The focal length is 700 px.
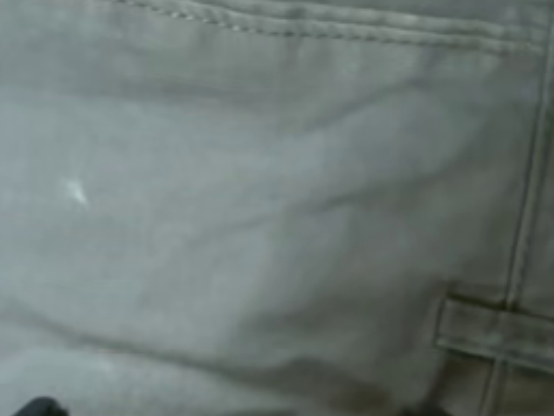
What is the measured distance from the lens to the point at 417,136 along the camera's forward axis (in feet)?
0.608

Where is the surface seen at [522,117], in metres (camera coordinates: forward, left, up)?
(0.180, -0.062, 0.023)

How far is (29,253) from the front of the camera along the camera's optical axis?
0.214 metres

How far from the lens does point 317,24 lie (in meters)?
0.185

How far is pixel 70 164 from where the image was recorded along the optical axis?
0.679 ft

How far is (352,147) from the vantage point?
0.189m

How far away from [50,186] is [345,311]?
9.5cm

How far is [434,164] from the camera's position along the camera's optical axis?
0.186 meters

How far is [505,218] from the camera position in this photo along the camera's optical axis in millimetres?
184

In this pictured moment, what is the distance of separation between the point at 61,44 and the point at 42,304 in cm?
8.1

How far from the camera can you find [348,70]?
0.186 metres

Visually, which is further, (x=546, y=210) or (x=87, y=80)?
(x=87, y=80)

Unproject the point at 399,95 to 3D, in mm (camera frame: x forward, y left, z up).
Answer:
(185, -32, 29)

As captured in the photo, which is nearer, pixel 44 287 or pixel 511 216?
pixel 511 216

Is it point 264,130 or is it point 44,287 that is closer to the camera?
point 264,130

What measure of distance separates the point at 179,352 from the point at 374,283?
0.060 metres

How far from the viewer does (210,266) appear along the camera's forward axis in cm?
20.1

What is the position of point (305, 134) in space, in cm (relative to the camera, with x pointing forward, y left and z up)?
(19.1, -0.7, 2.0)

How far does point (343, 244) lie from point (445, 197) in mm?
29

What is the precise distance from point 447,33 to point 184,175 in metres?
0.081

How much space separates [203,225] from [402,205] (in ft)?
0.182
